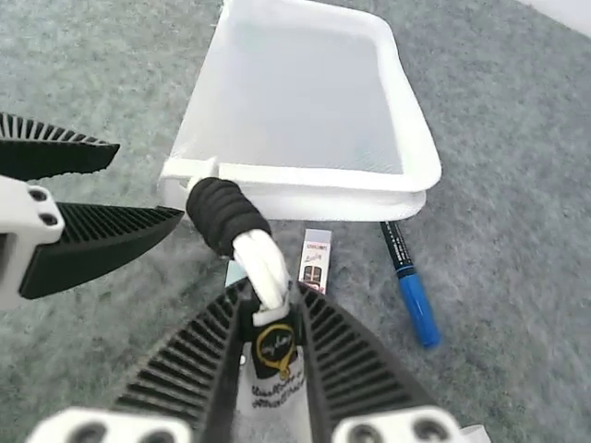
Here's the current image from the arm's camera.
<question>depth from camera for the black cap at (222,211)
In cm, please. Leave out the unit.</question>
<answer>12.2</answer>
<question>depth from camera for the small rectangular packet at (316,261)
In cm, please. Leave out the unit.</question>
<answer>23.8</answer>
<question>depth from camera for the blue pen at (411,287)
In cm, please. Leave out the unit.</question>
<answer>23.8</answer>
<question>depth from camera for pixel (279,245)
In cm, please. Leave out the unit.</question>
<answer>25.3</answer>
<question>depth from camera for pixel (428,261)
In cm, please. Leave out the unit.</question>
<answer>25.7</answer>
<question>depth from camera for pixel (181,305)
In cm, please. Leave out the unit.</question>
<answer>23.6</answer>
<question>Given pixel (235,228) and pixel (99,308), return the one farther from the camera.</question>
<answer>pixel (99,308)</answer>
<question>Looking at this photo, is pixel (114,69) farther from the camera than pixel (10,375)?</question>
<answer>Yes</answer>
